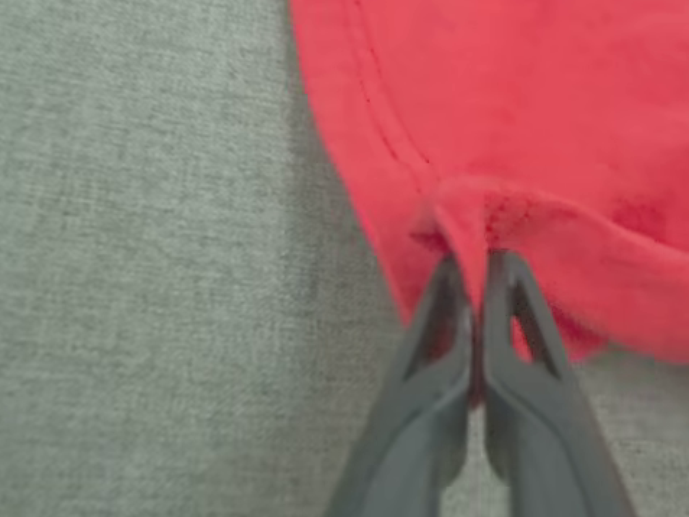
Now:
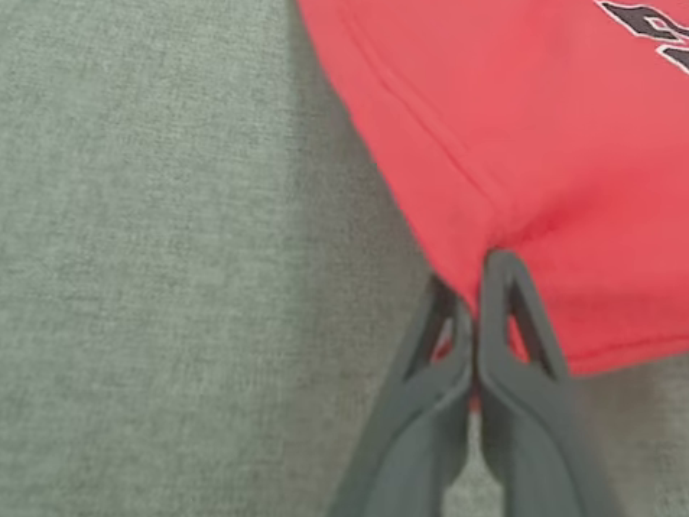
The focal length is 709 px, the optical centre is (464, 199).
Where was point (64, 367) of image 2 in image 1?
out of view
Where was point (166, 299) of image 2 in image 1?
out of view
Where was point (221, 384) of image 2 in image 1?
out of view
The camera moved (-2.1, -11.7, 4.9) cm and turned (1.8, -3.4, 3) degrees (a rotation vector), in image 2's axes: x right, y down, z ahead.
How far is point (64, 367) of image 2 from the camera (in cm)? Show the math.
In image 1: out of view, so can't triangulate
Estimated depth ≈ 13.0 cm
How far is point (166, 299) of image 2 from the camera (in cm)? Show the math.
In image 1: out of view, so can't triangulate
Estimated depth ≈ 14.4 cm
